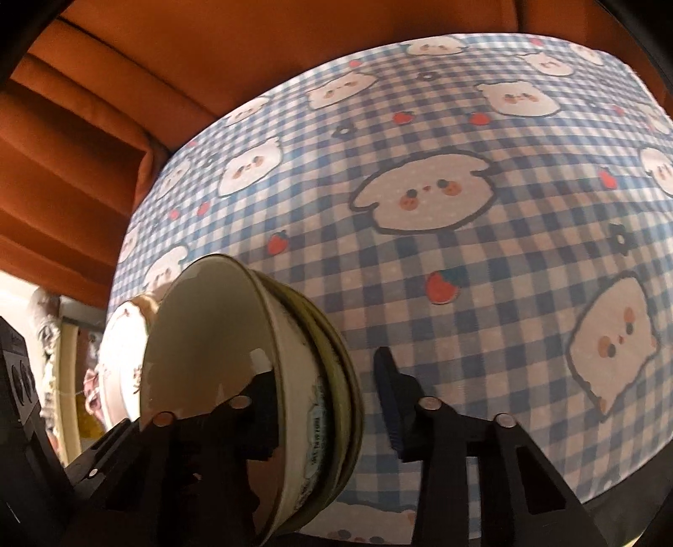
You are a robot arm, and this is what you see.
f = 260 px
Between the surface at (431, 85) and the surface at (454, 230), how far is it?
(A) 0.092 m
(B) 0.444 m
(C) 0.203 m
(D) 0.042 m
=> C
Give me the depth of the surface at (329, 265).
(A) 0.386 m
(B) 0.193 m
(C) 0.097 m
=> B
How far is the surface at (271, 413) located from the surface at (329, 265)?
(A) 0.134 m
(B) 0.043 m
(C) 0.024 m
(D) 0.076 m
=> A
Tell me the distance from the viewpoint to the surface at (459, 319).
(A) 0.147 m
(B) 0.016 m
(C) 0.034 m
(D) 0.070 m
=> A
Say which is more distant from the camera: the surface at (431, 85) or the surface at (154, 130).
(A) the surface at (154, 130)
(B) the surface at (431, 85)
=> A
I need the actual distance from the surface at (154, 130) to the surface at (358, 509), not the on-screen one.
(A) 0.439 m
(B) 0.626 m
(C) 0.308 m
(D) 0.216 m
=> B
